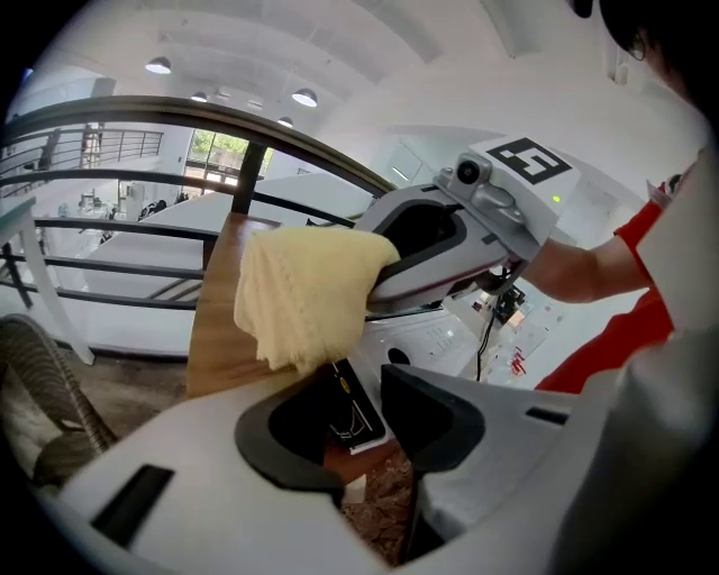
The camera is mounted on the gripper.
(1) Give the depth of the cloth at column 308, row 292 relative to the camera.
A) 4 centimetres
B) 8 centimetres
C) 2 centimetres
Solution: B
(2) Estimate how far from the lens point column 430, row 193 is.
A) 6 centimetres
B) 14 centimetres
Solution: B
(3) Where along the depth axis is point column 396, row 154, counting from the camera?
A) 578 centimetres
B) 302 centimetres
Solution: B
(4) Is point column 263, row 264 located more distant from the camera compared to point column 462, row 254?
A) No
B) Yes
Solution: A
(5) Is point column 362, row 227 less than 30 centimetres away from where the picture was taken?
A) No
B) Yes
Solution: B
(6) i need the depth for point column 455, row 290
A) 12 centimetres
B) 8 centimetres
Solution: A
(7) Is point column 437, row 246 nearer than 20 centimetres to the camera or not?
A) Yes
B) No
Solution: A
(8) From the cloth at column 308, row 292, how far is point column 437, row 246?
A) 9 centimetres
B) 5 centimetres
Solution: A
